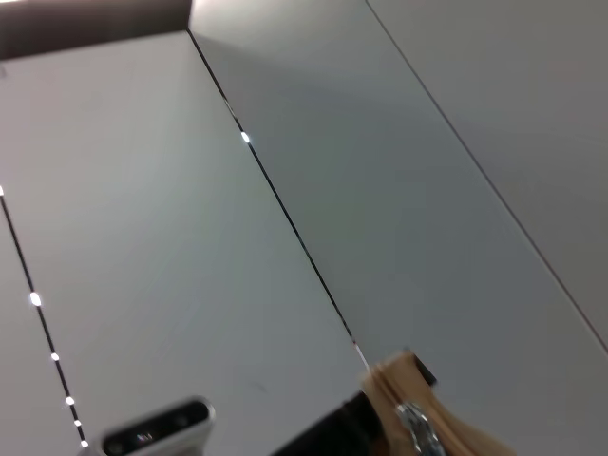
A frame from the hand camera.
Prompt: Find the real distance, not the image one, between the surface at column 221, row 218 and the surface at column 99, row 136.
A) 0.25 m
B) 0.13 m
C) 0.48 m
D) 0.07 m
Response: A

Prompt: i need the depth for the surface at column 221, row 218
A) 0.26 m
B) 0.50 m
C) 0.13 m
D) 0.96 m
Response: D

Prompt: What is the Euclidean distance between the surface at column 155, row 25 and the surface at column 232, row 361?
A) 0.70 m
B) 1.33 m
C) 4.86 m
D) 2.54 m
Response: D

